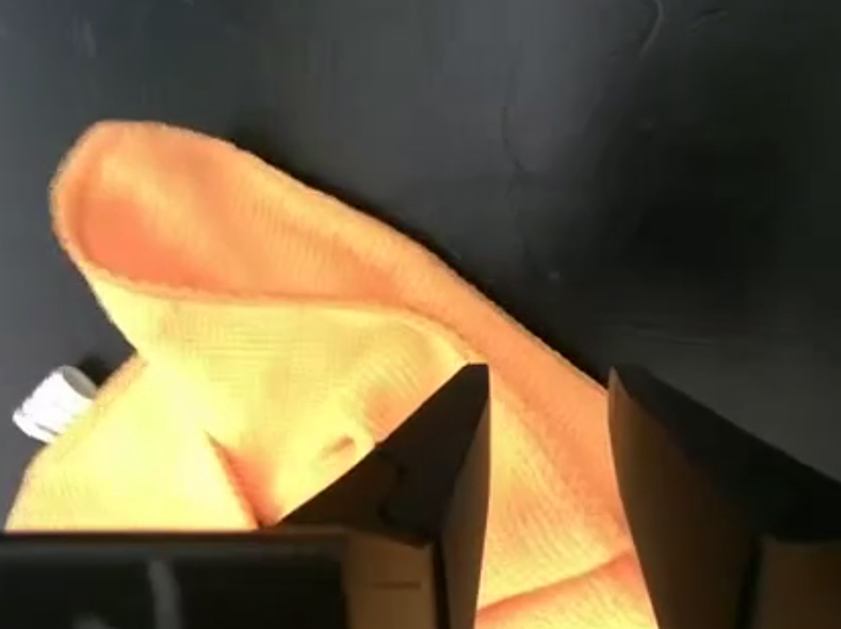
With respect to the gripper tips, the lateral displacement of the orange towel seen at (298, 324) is 4.6 cm to the left.
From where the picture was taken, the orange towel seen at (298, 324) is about 12.3 cm away.
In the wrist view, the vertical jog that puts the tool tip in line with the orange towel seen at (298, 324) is 0.6 cm up.
